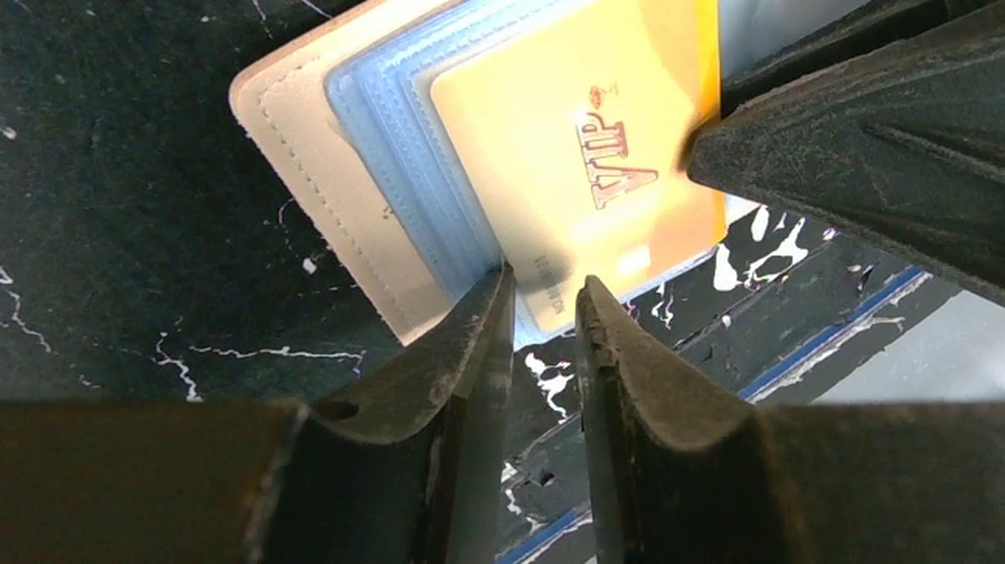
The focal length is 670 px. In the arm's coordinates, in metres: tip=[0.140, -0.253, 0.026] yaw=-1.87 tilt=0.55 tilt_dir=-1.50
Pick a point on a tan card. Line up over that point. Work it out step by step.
Tan card: pixel (605, 79)
Where the gripper would land: (540, 278)
Gap right in the picture ≈ 0.013 m
Gap up in the picture ≈ 0.047 m
Picture right, in the arm's axes = (cos(yaw), sin(yaw)) = (cos(-1.87), sin(-1.87)) = (-0.295, -0.956)
Picture up, in the arm's axes = (-sin(yaw), cos(yaw)) = (0.956, -0.295)
Move = gap right × picture right + gap up × picture up = 0.013 × (-0.295, -0.956) + 0.047 × (0.956, -0.295) = (0.041, -0.026) m
New position = tip + move = (0.140, -0.253) + (0.041, -0.026) = (0.181, -0.279) m
Distance to move = √(0.041² + (-0.026)²) = 0.049 m
Already lined up (within 0.02 m)? 0.049 ≥ 0.02, so no
